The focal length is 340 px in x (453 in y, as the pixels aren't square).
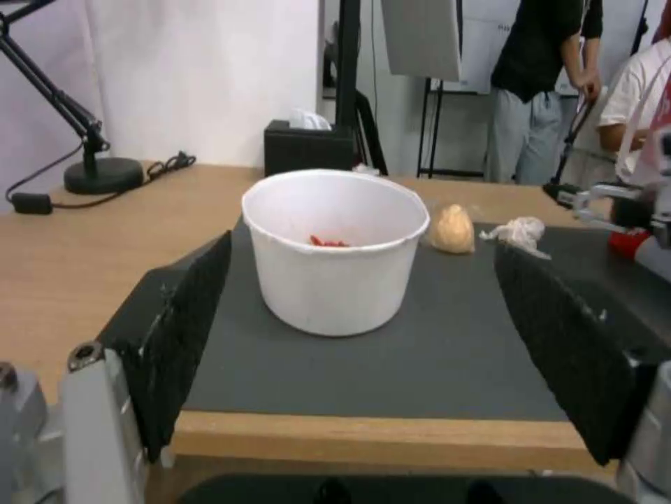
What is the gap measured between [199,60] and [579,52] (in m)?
2.209

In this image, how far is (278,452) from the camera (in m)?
0.302

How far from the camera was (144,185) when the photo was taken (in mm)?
725

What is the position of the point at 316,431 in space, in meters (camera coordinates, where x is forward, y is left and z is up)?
(0.297, 0.017, -0.118)

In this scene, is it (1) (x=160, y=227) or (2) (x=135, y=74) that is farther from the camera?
(2) (x=135, y=74)

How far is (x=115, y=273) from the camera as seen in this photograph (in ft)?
1.510

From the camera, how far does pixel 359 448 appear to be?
29.8cm

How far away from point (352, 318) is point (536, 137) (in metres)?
2.214

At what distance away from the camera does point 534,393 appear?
1.088 ft

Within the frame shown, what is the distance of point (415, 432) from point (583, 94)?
2.332 m

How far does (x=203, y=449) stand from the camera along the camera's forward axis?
11.91 inches

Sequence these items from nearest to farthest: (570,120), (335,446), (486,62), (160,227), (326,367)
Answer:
(335,446) < (326,367) < (160,227) < (570,120) < (486,62)

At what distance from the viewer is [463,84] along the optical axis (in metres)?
2.726

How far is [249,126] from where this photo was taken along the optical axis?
853 millimetres

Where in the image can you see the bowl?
[335, 253]

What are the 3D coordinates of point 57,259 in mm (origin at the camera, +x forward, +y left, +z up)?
(480, 398, -8)

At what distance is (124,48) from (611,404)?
991mm

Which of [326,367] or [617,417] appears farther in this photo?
[326,367]
